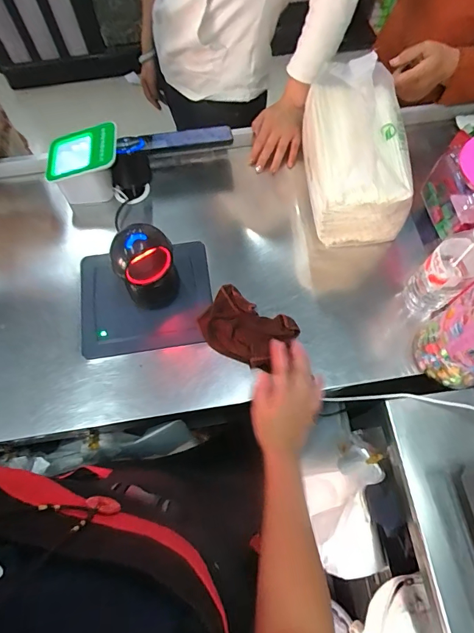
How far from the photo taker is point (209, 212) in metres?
0.800

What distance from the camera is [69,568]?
0.225 meters

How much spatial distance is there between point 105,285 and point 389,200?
0.491 meters

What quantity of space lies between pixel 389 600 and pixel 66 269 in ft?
3.210

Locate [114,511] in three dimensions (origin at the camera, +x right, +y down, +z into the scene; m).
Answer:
(-0.093, 0.148, 0.304)

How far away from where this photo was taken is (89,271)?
728 millimetres

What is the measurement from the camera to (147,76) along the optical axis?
42.26 inches

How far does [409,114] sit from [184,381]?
27.60 inches

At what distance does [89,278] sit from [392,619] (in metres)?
0.763

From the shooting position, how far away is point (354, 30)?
7.160 ft

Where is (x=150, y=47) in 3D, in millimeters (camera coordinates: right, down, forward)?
(-217, -677, 1009)

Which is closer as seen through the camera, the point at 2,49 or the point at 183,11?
the point at 183,11

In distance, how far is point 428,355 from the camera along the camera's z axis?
2.085 ft

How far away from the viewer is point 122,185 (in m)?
0.807

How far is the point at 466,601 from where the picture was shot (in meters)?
0.557

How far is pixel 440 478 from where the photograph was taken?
2.002 feet

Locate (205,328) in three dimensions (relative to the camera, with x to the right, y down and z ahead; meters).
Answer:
(-0.053, 0.020, 0.679)

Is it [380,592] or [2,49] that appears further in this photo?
[2,49]

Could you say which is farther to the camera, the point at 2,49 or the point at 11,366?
the point at 2,49

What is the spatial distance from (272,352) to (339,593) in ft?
2.641

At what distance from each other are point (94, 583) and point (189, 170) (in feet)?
2.488

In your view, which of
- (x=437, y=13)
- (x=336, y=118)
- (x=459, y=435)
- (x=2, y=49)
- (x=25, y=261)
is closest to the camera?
(x=459, y=435)

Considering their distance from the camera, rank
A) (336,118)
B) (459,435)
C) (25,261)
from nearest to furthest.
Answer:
(459,435) → (336,118) → (25,261)
